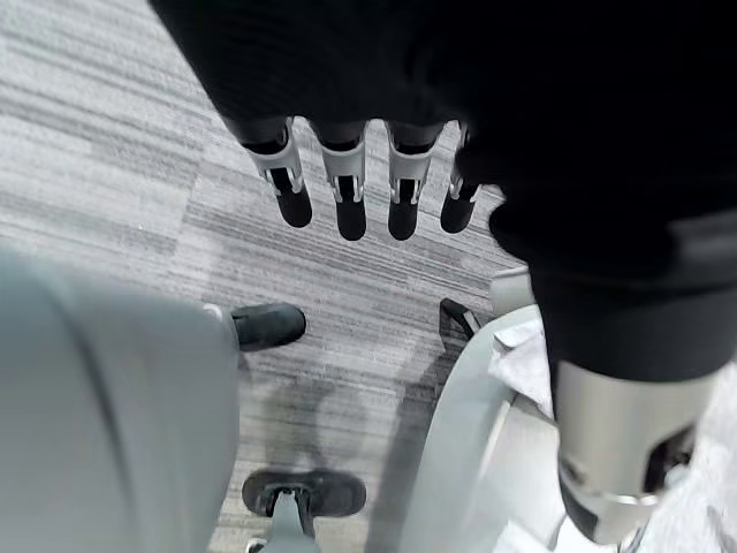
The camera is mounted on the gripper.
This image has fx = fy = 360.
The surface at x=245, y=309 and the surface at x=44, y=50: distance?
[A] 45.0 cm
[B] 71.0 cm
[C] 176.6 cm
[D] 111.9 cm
[A]
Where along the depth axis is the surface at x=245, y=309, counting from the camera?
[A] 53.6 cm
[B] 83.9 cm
[A]
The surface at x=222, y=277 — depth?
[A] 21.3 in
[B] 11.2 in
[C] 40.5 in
[A]
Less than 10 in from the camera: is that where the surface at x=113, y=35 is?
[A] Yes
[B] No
[B]
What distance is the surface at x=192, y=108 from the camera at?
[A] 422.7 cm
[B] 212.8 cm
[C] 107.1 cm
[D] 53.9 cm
[D]
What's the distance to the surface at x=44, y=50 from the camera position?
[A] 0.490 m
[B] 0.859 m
[A]
